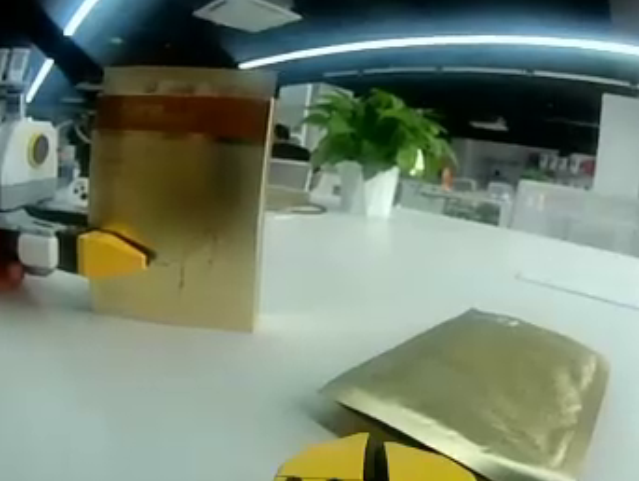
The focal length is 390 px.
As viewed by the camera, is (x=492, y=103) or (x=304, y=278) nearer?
(x=304, y=278)

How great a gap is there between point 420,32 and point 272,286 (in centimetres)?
437.0

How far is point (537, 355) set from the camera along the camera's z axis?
0.206 meters

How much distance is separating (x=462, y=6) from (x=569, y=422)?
4.050m

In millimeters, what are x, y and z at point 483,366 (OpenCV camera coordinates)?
(87, 69, 195)

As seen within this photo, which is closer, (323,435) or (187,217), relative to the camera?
(323,435)

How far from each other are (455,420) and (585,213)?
1119mm

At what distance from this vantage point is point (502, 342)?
220mm

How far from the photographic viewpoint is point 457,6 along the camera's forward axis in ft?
10.535

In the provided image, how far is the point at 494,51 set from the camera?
395.4cm

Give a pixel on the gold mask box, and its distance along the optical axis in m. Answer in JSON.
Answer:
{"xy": [183, 198], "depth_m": 0.239}

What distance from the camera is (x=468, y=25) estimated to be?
11.461 ft

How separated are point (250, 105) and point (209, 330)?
147mm

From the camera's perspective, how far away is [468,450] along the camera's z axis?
131mm

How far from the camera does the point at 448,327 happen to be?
0.808 feet

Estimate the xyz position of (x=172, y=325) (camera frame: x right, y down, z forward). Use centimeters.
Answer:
(-10.3, 5.7, 25.7)

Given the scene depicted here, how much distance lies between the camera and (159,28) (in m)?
4.310

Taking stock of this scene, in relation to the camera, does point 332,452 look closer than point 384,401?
Yes

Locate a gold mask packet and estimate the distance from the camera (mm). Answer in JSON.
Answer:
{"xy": [487, 388], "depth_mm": 173}
